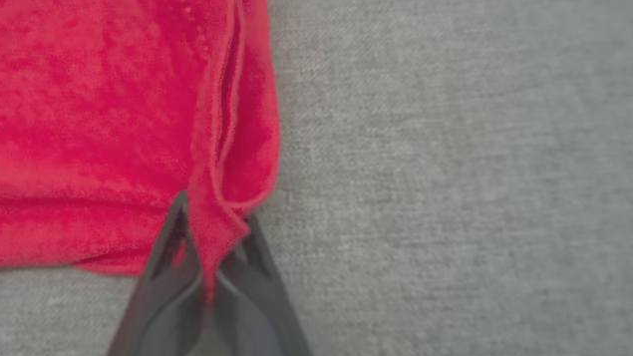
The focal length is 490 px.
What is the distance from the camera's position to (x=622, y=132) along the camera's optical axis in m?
0.105

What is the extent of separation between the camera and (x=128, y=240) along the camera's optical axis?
0.092 meters

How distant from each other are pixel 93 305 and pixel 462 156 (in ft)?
0.250

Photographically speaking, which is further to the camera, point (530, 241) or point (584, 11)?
point (584, 11)

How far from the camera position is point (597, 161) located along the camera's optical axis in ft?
0.336

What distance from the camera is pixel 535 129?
105mm

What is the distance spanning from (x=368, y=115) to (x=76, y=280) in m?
0.068

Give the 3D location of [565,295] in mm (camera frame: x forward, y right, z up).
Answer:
(93, 40, -19)

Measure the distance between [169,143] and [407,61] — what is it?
0.174 feet

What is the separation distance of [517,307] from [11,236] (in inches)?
3.70

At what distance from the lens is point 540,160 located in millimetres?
102

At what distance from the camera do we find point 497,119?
10.5 cm

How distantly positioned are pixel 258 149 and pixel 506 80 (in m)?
0.052

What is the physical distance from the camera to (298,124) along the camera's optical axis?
10.3cm

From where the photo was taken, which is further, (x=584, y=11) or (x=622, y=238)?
(x=584, y=11)

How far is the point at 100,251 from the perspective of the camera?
9.2 centimetres

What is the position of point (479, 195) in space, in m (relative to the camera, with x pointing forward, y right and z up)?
(0.099, 0.029, -0.003)

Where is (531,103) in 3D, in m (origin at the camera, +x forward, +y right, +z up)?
(0.107, 0.041, 0.015)

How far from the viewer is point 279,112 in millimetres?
104

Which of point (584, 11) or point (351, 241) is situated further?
point (584, 11)
